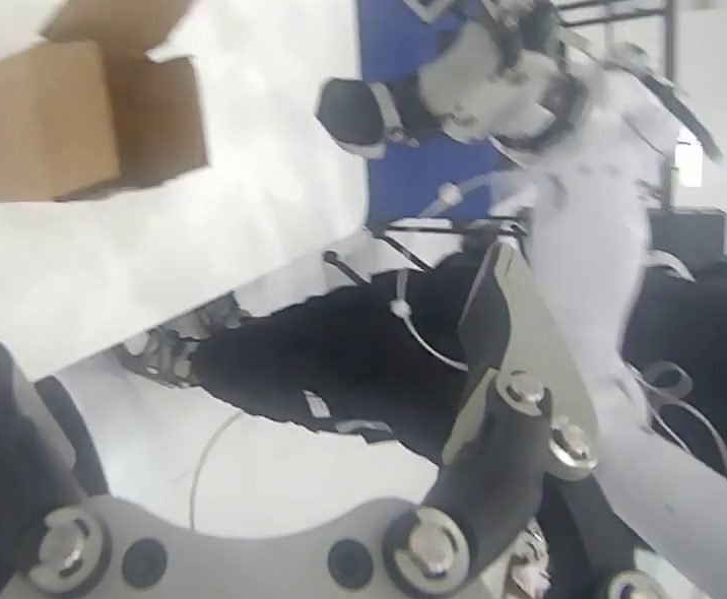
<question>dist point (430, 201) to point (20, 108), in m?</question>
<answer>0.633 meters.</answer>
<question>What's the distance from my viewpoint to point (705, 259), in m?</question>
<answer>3.316 meters.</answer>
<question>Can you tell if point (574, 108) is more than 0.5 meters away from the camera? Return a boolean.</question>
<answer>False</answer>
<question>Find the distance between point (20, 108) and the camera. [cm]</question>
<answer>20.2 centimeters.</answer>
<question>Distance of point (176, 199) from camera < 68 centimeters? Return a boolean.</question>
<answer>True</answer>
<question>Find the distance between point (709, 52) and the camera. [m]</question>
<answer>6.023 meters.</answer>
